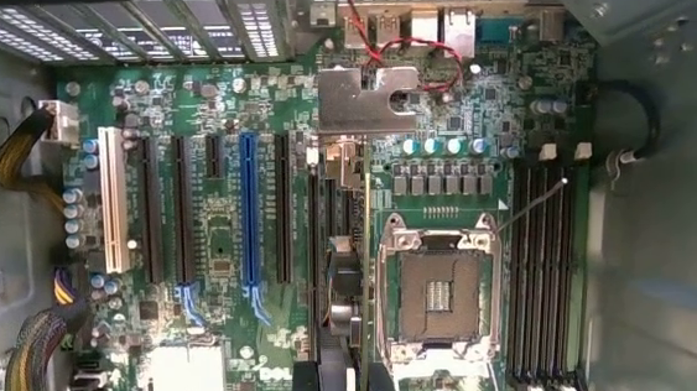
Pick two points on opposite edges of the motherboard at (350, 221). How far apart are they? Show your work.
True size ~ 31.7 cm
Edge pixels: (64, 212), (584, 229)
Apparent size = sqrt((584 - 64)**2 + (229 - 212)**2) = 520 px
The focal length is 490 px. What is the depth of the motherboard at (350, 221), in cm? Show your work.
Depth = focal length * true size / apparent size = 490 * 31.7 / 520 = 29.9 cm
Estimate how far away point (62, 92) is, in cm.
29.1
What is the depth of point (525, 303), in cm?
30.4
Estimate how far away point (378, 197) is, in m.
0.296
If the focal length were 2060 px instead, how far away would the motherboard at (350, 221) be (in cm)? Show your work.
Depth = focal length * true size / apparent size = 2060 * 31.7 / 520 = 125.6 cm
